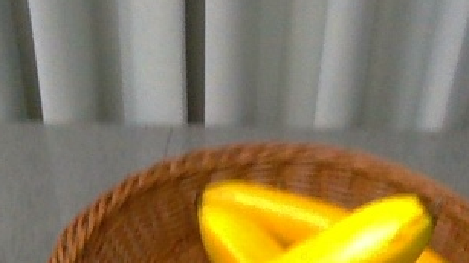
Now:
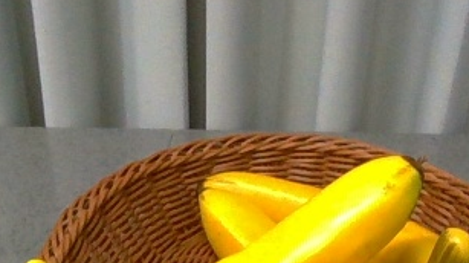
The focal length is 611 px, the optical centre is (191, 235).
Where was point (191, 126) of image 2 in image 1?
[190, 118]
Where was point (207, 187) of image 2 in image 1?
[206, 202]
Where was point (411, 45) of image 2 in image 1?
[412, 40]
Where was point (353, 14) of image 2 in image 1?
[354, 11]
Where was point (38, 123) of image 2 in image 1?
[36, 115]
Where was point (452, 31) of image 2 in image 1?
[454, 28]
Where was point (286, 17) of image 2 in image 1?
[286, 12]
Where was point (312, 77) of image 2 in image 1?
[312, 72]
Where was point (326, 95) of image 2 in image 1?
[325, 91]
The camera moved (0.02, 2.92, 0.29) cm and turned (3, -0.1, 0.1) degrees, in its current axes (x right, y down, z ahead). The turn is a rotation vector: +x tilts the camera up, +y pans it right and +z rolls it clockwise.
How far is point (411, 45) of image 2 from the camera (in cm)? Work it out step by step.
Match in image 1: (412, 40)
Lens distortion: small
Without the rotation = (412, 40) rotated by (-3, 0.1, -0.1) degrees = (410, 74)
Shift in y = 74 - 45 = 29 px
Pixels from centre = 74 - 235 = -161 px
Depth = (focal length · move down - pixels from centre · move ahead) / shift = (611 · 2.92 - (-161) · 0.29) / 29 = (1784.12 - (-46.69)) / 29 = 1830.81 / 29 = 63.1 cm
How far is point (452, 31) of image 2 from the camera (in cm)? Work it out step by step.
Match in image 1: (454, 28)
Lens distortion: small
Without the rotation = (454, 28) rotated by (-3, 0.1, -0.1) degrees = (451, 62)
Shift in y = 62 - 31 = 31 px
Pixels from centre = 62 - 235 = -173 px
Depth = (focal length · move down - pixels from centre · move ahead) / shift = (611 · 2.92 - (-173) · 0.29) / 31 = (1784.12 - (-50.17)) / 31 = 1834.29 / 31 = 59.2 cm
